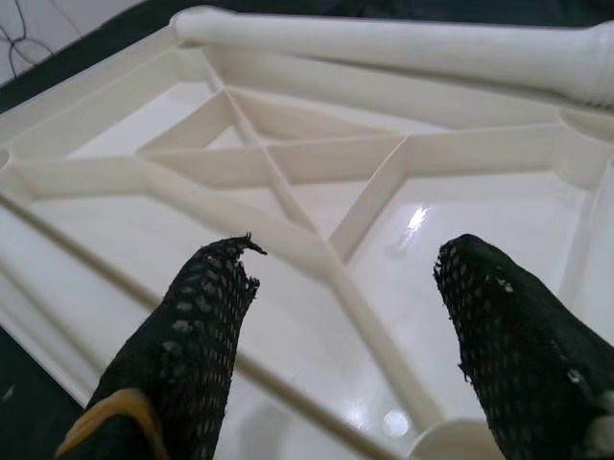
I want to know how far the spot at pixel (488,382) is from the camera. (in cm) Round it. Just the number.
7
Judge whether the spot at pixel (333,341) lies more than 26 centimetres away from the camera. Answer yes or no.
no
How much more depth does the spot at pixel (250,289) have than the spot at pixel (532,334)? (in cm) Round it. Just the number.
3
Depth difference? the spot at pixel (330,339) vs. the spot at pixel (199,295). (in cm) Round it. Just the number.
7
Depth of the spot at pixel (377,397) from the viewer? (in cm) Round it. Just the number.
12
